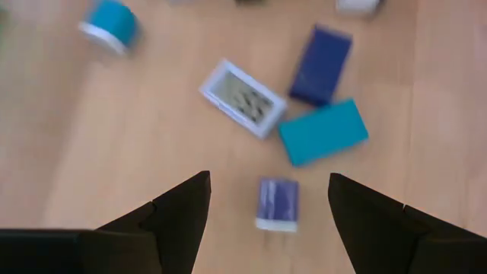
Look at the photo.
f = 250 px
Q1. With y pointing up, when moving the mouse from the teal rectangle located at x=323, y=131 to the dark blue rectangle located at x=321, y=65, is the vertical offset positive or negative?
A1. positive

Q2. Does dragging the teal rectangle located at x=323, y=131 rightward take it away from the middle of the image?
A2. yes

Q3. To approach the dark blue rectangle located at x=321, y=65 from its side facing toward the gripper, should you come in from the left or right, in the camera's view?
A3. left

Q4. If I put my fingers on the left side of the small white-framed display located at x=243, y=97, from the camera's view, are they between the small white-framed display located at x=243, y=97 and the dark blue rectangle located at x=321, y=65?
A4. no

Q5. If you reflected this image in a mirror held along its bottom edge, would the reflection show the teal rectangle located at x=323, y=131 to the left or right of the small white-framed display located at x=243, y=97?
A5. right

